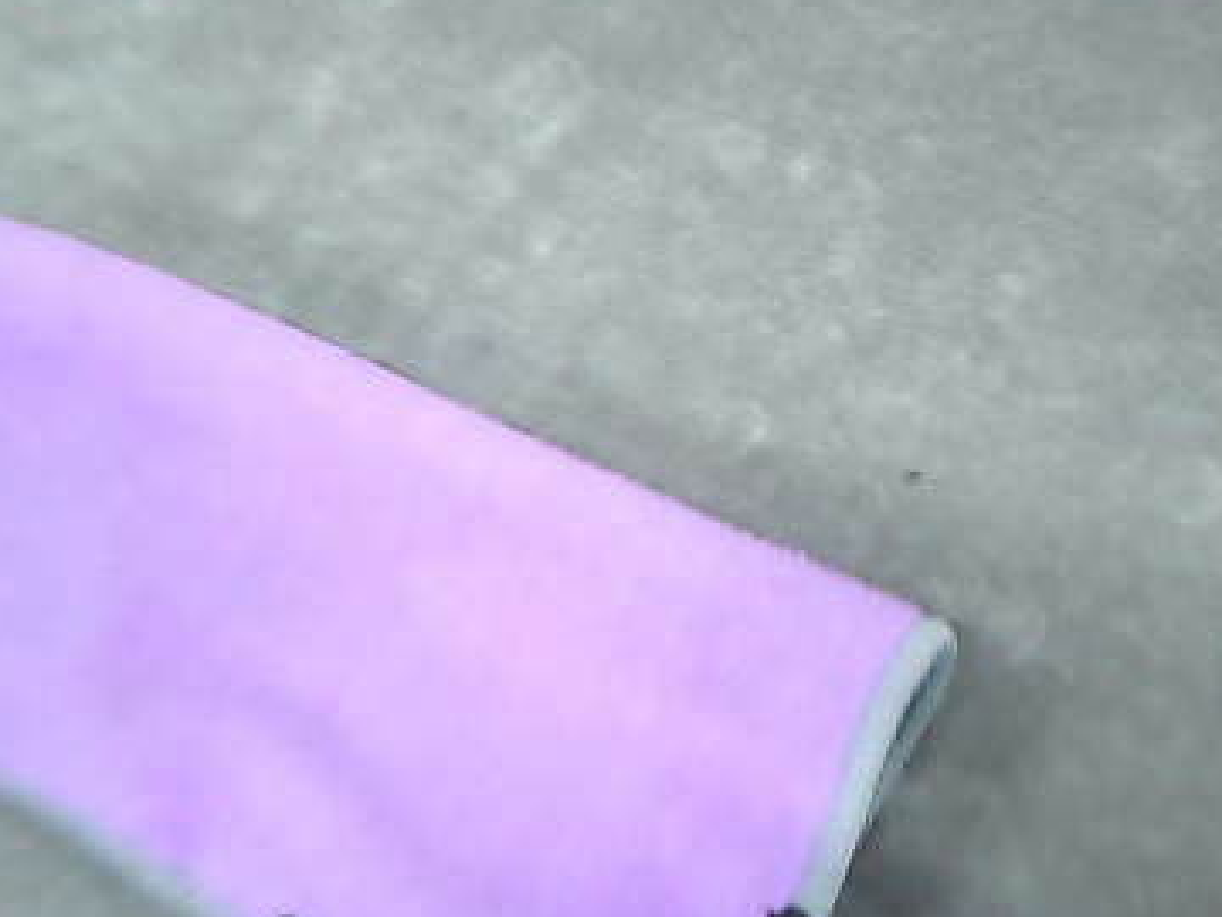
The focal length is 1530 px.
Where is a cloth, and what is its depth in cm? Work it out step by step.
Pixel: (371, 670)
Edge pixels: (194, 909), (454, 405)
Size in pixels = sqrt((454 - 194)**2 + (909 - 405)**2) = 567 px
True size ~ 10.9 cm
Distance from the camera = focal length * true size / size in pixels = 1530 * 10.9 / 567 = 29.4 cm
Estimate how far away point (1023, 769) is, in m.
0.27
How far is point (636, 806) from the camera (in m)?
0.26
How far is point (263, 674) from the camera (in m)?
0.29
